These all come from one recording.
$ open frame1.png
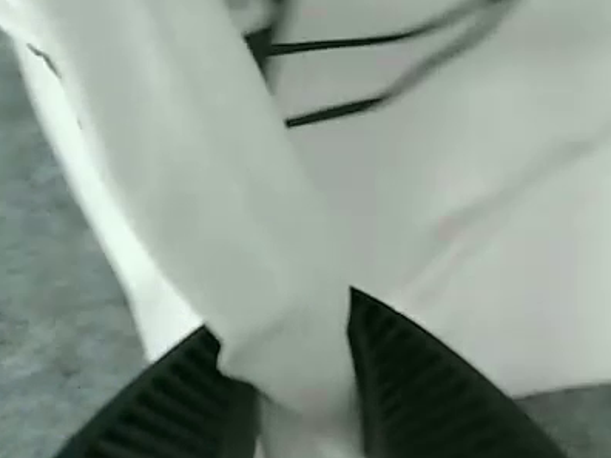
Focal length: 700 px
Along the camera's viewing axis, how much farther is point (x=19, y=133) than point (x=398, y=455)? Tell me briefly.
Estimated 74 mm.
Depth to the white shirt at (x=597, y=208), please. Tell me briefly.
Looks like 219 mm.
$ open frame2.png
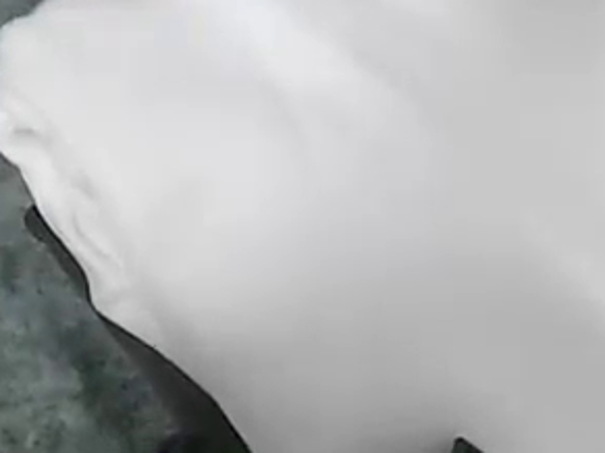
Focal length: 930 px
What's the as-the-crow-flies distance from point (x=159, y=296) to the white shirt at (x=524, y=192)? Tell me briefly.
I get 56 mm.
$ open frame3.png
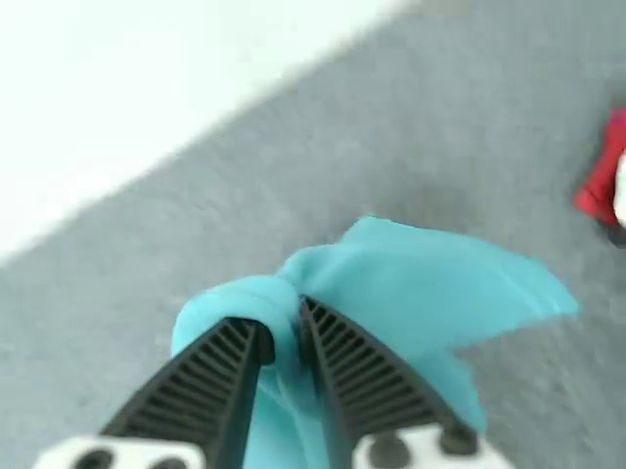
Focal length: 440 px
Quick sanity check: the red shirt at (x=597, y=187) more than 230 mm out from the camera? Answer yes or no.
Yes
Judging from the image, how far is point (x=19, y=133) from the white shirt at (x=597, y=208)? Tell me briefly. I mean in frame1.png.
approx 173 mm
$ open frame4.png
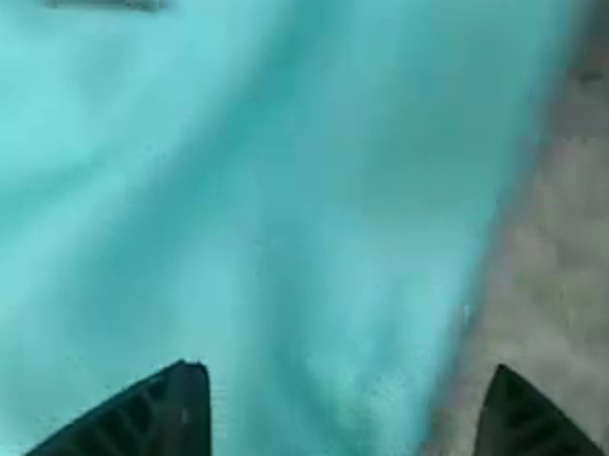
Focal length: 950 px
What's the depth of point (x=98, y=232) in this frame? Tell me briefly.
The camera is 164 mm from point (x=98, y=232).
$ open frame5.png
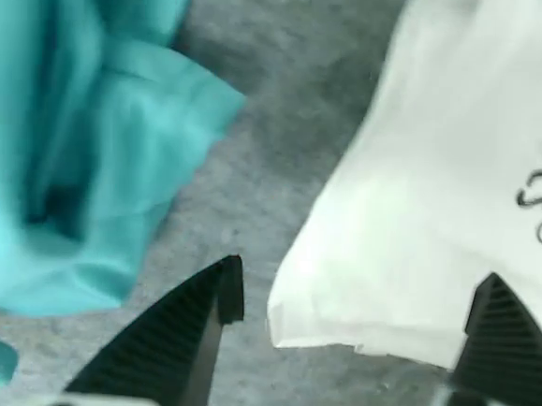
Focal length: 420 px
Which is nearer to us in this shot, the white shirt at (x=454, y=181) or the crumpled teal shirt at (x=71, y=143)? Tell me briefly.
The crumpled teal shirt is nearer the lens.
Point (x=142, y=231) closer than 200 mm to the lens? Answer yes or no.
Yes
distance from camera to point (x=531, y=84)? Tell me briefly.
Point (x=531, y=84) sits about 134 mm away.
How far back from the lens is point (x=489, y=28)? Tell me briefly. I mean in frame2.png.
About 143 mm.
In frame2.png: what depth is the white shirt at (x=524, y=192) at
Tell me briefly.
141 mm or so.
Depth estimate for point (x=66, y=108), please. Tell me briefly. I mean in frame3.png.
Depth: 384 mm.
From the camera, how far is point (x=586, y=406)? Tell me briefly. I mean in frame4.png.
181 mm from the camera.
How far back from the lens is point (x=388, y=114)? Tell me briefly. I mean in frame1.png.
The camera is 208 mm from point (x=388, y=114).
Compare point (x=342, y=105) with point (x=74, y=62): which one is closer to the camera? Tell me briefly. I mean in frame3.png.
Point (x=74, y=62), by the look of it.
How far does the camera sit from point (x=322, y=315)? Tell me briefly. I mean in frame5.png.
It's 182 mm away.
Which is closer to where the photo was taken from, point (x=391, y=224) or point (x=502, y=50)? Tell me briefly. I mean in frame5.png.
Point (x=502, y=50), it seems.
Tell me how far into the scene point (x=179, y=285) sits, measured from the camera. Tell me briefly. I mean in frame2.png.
It's about 136 mm away.
